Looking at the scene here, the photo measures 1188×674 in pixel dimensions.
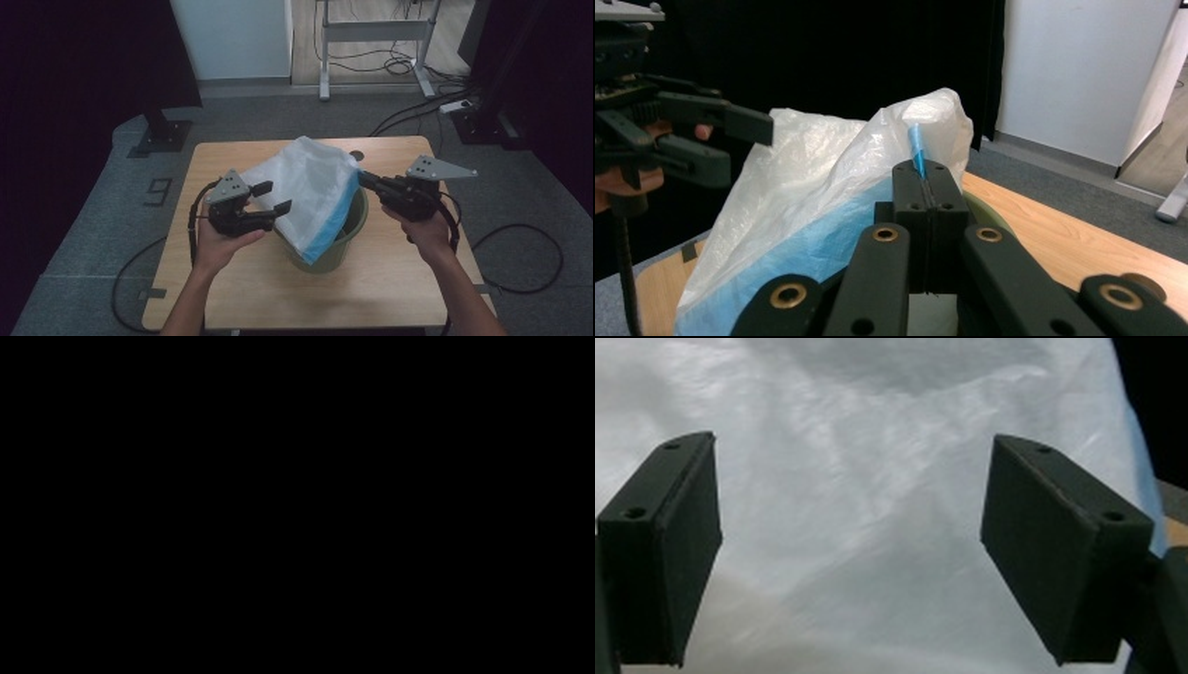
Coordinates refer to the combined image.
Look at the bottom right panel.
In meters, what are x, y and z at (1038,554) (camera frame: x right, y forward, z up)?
(0.027, 0.097, -0.009)

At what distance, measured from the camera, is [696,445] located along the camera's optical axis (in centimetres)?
9.5

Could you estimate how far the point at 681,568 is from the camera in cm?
8.0

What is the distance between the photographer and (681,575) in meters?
0.080

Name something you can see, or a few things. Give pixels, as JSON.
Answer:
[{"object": "liner", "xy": [832, 406]}]

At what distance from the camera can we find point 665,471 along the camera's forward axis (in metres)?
0.084

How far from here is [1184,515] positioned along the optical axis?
1.615m

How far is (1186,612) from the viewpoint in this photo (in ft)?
0.226

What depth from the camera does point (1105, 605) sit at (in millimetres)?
87

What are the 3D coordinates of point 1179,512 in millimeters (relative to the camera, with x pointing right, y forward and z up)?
(850, 1624, -18)

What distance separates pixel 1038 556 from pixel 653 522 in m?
0.068

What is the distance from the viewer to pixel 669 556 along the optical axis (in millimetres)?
75
